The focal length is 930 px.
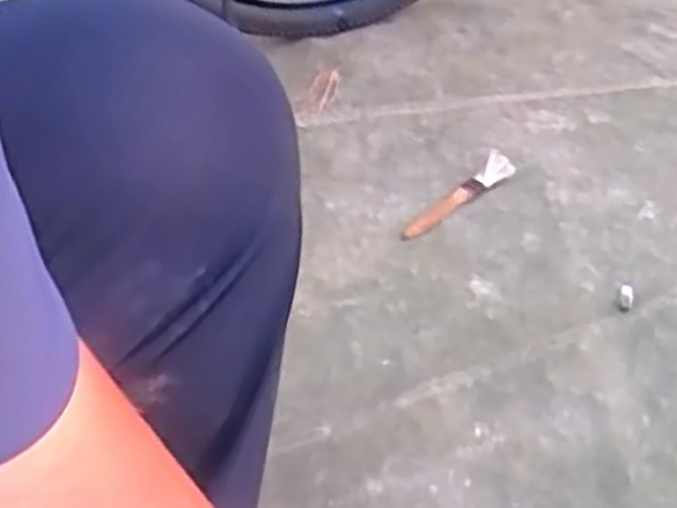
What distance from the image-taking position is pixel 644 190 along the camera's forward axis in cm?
96.9

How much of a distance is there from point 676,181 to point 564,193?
12.5 cm

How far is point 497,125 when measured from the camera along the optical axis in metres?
1.086

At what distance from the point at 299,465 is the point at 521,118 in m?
0.533

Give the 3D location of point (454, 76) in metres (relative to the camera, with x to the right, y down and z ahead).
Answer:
(0.151, -0.227, 1.188)

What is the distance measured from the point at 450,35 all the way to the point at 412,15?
5.9 cm

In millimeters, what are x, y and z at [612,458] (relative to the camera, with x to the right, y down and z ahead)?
(221, 165, 723)

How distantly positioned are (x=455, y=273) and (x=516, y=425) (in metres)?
0.191

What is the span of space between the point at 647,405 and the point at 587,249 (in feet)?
0.661

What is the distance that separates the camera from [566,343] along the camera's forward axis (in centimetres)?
82.3

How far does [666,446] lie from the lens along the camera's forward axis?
0.721m

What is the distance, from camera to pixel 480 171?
996 mm

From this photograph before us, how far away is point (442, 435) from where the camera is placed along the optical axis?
0.773m

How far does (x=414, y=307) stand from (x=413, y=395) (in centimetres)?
10.6

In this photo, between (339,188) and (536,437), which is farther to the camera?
(339,188)

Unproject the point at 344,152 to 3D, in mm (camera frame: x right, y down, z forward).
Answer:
(9, -119, 1096)

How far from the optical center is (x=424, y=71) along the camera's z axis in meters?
1.210

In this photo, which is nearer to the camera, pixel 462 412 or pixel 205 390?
pixel 205 390

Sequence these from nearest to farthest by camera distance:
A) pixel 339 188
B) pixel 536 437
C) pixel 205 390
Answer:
1. pixel 205 390
2. pixel 536 437
3. pixel 339 188

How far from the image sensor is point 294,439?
774 mm

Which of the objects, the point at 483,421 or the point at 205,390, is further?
the point at 483,421

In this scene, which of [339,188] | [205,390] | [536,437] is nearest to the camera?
[205,390]

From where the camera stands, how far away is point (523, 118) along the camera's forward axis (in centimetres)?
108.9
